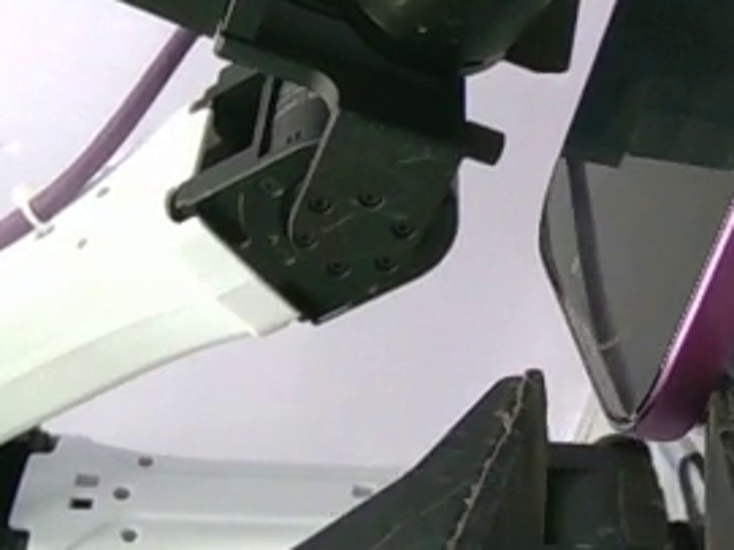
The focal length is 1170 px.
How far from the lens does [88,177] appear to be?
15.95 inches

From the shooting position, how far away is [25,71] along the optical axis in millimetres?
718

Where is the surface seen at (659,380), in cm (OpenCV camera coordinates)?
(3.8, 1.4, 14.7)

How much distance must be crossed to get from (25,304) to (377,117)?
0.134 meters

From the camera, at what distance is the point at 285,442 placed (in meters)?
0.825

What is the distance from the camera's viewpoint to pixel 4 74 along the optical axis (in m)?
0.717

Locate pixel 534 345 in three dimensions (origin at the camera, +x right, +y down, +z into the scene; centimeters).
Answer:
(11.9, 4.9, 81.9)

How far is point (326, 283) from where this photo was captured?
347 millimetres

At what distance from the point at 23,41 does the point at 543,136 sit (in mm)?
307

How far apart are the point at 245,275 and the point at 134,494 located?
15.6 centimetres

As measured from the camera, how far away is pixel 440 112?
1.027 feet

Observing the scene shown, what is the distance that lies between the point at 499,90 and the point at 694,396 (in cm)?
61.6

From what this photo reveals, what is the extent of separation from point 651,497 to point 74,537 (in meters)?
0.230

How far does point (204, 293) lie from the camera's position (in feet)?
1.178

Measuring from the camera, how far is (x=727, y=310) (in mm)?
140

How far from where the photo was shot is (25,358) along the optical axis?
391mm

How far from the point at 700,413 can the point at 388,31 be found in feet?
0.582

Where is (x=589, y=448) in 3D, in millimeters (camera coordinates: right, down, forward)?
(99, 77, 515)
